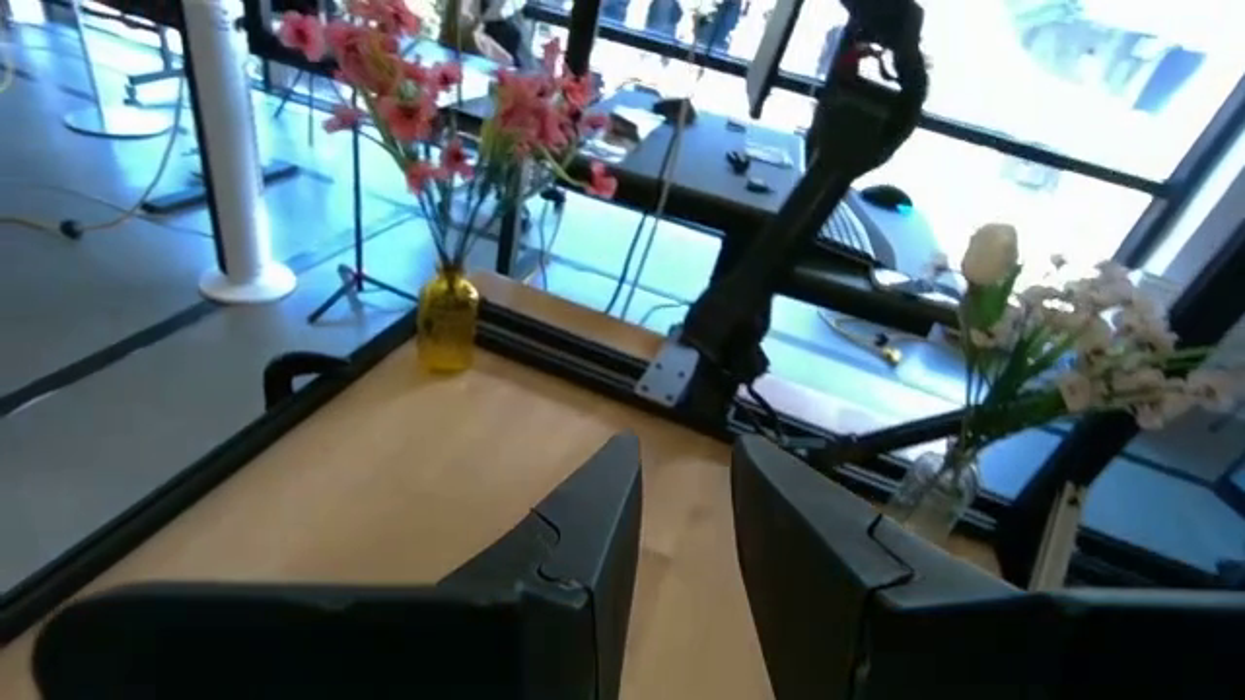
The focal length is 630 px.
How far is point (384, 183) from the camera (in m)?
3.174
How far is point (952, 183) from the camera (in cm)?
322.5
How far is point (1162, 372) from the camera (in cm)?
47.7
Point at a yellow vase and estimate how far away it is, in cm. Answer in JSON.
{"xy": [450, 321], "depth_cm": 70.3}
